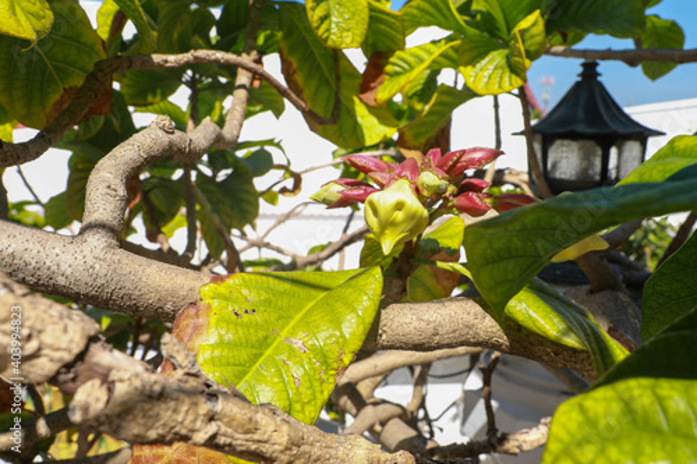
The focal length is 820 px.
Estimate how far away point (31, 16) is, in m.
0.452
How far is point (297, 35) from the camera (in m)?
0.671
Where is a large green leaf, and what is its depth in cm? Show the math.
Location: (285, 333)
Opposite edges: (190, 347), (377, 311)
Span in pixels = √((377 − 190)² + (347 − 311)²) = 190 px
True span ≈ 9.3 cm
Distance = focal length × true span ÷ span in pixels = 820 × 9.3 ÷ 190 = 40.1 cm
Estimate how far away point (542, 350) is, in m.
0.439
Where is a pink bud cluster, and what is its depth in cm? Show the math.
Location: (421, 179)
Opposite edges: (329, 183), (488, 183)
Span in pixels = 488 − 329 = 159 px
True span ≈ 9.1 cm
Distance = focal length × true span ÷ span in pixels = 820 × 9.1 ÷ 159 = 46.9 cm
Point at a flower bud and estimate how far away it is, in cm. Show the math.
Location: (395, 215)
Opposite edges: (388, 254), (402, 180)
Span in pixels = √((402 − 388)² + (254 − 180)²) = 75 px
True span ≈ 4.0 cm
Distance = focal length × true span ÷ span in pixels = 820 × 4.0 ÷ 75 = 43.7 cm
